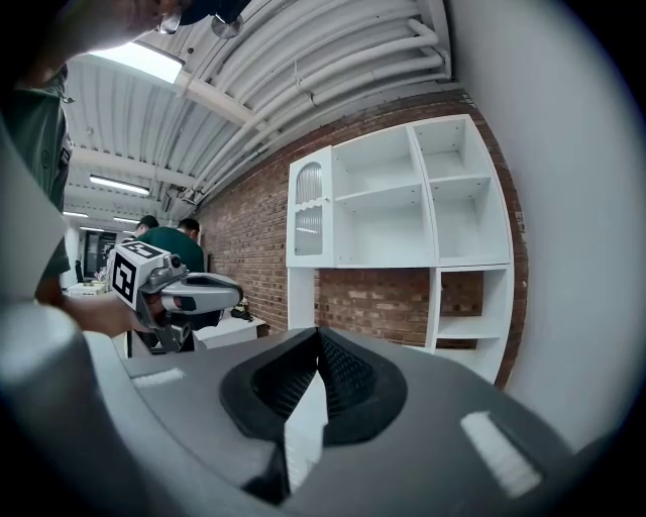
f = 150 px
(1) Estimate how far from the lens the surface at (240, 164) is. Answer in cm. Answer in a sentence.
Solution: Relative to the camera, the surface at (240, 164) sits at a depth of 171.6 cm.
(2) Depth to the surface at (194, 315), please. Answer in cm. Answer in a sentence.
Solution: The surface at (194, 315) appears at a camera distance of 15.7 cm.
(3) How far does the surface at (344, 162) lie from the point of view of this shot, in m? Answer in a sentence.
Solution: The surface at (344, 162) is at a depth of 0.894 m.
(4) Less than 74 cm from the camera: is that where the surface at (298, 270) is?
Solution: Nope
